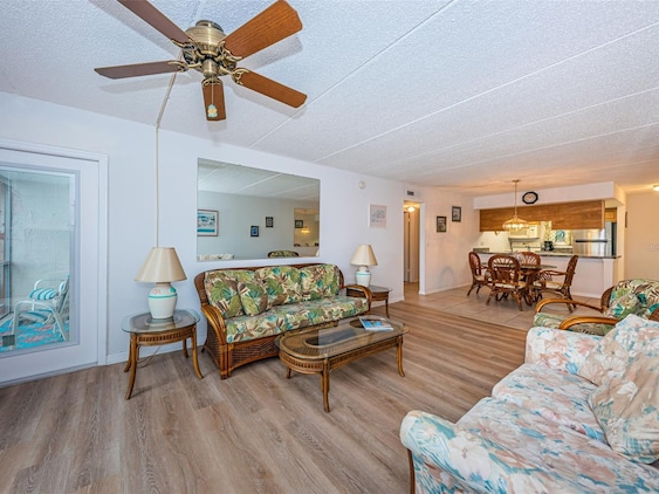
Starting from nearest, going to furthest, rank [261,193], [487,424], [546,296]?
[487,424] < [261,193] < [546,296]

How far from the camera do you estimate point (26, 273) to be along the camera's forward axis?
2242 mm

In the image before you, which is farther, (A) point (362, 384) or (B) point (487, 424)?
(A) point (362, 384)

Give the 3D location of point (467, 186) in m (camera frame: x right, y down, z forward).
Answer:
(2.85, -1.26, 5.97)

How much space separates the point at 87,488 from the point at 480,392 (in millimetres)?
2572

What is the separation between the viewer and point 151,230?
2.77 m

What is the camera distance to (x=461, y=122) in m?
2.75

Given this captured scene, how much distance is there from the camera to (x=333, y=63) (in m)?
1.80

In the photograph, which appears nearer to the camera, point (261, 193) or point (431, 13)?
point (431, 13)

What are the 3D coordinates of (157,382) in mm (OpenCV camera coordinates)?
(-1485, 1158, 2265)

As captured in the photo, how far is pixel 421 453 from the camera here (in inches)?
36.3

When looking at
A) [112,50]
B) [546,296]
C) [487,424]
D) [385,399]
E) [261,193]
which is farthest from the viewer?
[546,296]

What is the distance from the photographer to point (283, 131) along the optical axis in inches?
114

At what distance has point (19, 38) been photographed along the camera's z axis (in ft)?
4.89

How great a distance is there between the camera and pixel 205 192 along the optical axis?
3127 mm

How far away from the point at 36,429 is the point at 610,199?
878 cm

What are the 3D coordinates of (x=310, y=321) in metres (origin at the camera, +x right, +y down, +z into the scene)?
(-0.21, 0.78, 2.89)

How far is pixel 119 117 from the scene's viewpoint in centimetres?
256

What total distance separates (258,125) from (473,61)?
1883 mm

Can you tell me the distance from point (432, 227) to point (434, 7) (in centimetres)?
529

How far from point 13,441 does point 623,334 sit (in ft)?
11.7

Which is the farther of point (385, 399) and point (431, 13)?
point (385, 399)

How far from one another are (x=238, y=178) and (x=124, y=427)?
2677 mm
